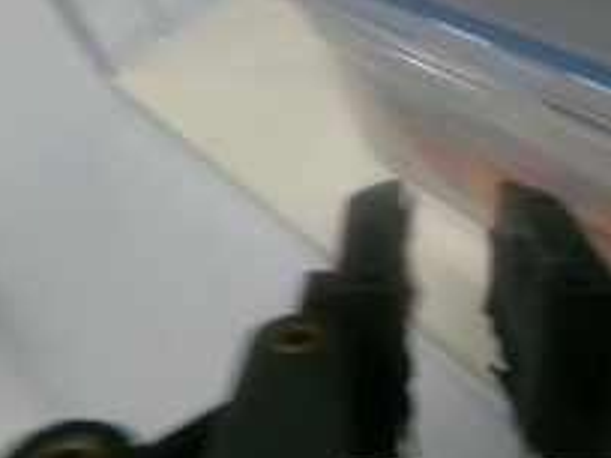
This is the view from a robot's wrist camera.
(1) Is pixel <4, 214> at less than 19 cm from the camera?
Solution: No
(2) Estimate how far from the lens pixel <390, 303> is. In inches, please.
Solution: 3.1 in from the camera.
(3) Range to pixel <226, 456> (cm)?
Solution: Maybe 5.7 cm.
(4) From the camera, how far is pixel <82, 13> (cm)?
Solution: Maybe 32.2 cm.
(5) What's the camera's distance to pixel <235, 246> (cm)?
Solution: Depth: 20.7 cm.
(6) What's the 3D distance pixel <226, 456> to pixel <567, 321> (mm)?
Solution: It's about 41 mm.
